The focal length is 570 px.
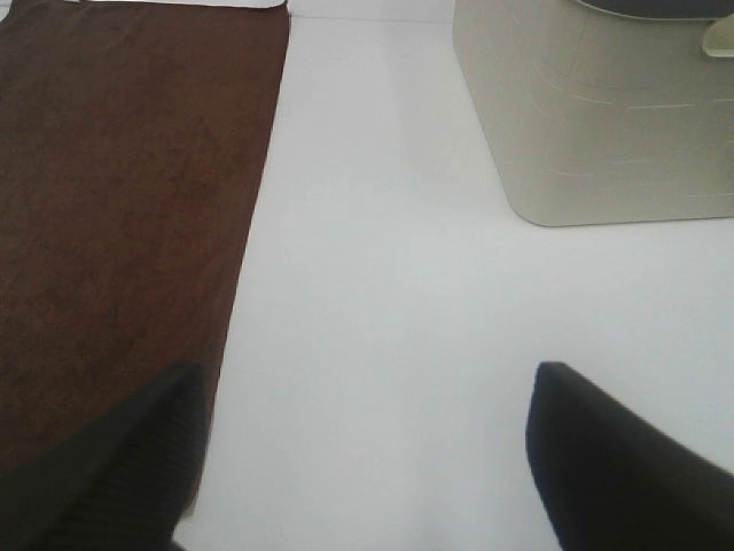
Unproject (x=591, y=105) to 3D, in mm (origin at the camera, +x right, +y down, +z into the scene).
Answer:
(147, -99, 380)

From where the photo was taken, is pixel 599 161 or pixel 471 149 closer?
pixel 599 161

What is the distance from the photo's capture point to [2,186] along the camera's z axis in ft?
1.614

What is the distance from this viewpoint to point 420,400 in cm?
38.0

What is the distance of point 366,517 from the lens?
1.092 ft

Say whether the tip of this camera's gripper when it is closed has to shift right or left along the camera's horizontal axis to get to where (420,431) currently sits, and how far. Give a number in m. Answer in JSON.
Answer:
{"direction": "right", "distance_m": 0.034}

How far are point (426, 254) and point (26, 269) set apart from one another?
0.305 meters

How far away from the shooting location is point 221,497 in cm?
33.8

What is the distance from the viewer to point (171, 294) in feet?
1.401

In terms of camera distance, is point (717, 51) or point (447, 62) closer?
point (717, 51)

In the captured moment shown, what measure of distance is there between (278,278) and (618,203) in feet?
0.910

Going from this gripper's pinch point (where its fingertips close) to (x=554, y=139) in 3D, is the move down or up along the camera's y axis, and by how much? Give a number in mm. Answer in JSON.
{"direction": "up", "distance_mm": 114}

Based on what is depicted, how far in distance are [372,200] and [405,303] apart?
0.110 metres

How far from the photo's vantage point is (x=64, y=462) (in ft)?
0.262

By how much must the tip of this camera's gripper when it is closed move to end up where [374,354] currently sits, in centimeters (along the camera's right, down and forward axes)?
(0.5, 3.8, 28.0)

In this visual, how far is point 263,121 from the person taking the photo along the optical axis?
557mm

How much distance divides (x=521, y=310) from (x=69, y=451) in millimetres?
378

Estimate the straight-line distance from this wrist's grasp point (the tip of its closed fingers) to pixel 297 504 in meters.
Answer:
0.247

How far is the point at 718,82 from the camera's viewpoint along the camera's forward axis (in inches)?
14.52

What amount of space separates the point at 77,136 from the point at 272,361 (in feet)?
1.009

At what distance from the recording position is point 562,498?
104 millimetres

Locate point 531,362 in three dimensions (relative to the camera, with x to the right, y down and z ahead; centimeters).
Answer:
(11.4, 7.4, 40.0)

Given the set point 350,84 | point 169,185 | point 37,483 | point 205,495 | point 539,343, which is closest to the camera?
point 37,483

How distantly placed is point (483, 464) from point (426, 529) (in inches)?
2.09

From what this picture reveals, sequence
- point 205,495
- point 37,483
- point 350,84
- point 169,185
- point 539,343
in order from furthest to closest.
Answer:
point 350,84, point 169,185, point 539,343, point 205,495, point 37,483

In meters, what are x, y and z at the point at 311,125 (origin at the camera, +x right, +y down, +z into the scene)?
(-0.054, -0.126, 0.558)
